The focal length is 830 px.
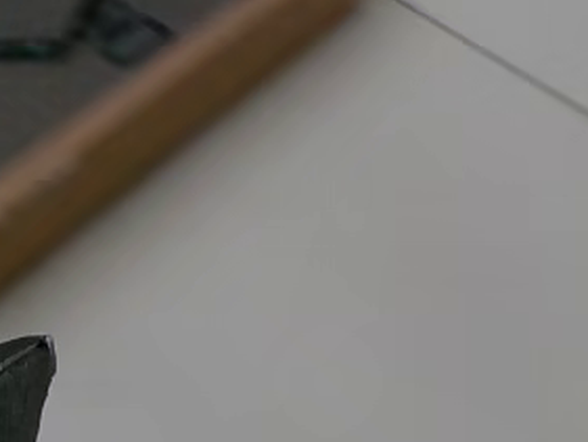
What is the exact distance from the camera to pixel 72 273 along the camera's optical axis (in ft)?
0.665

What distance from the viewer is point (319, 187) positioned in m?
0.219

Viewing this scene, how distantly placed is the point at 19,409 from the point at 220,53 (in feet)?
0.498

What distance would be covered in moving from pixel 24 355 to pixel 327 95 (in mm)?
162

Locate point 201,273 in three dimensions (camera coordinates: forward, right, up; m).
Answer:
(0.201, -0.023, -0.013)

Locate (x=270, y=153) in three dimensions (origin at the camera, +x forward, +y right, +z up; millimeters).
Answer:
(227, -6, 18)

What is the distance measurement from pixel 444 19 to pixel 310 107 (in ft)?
0.181

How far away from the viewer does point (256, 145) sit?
22.9 centimetres

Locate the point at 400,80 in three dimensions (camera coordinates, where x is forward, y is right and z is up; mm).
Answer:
(244, 31, 40)

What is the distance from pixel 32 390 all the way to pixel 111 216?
0.122 m

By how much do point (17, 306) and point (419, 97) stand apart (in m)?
0.125

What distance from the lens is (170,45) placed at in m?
0.223

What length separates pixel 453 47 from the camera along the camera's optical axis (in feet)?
0.830

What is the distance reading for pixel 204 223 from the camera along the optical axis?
0.212m

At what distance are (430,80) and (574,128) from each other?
4.2cm

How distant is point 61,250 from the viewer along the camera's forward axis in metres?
0.208

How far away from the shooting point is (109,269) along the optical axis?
0.203 metres

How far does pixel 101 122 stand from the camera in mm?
206
